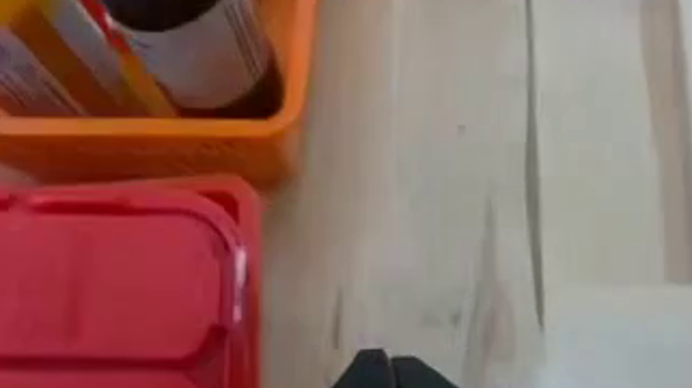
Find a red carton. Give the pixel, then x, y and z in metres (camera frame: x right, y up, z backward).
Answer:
[72, 384], at (-0.038, -0.027, -0.094)

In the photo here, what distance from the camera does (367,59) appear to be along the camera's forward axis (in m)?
0.228

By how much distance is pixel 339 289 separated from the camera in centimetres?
20.0

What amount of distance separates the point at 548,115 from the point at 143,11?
0.395 feet

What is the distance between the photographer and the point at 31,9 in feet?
0.533

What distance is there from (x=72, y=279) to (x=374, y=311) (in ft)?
0.360

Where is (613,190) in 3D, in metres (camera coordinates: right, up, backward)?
(0.076, 0.001, -0.202)

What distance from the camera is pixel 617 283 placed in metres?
0.192

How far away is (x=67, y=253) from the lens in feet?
0.332

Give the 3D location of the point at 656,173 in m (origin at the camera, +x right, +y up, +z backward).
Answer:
(0.089, 0.005, -0.203)

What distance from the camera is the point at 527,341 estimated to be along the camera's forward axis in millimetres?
189

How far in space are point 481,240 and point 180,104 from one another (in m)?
0.093

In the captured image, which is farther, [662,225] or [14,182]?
[14,182]

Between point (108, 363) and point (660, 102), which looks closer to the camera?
point (108, 363)

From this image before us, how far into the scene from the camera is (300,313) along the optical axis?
0.651 ft

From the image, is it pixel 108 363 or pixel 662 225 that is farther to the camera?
pixel 662 225

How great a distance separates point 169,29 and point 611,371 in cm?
14.1

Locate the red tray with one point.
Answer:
(251, 307)

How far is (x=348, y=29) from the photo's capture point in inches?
9.20
